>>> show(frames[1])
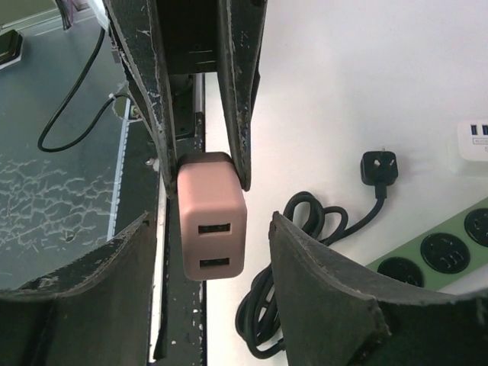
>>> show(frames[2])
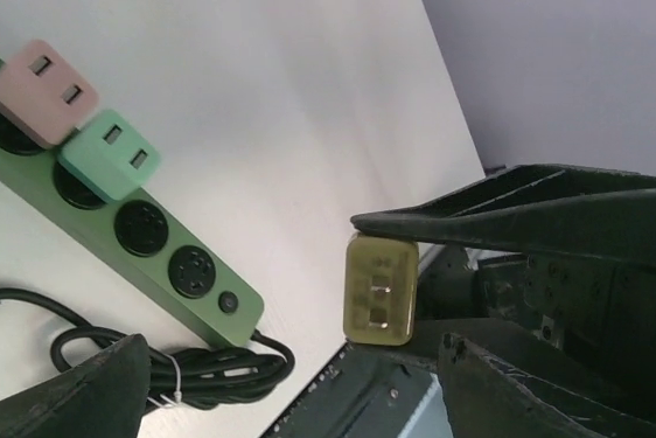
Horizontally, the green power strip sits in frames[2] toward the left.
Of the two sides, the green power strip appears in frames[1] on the right.
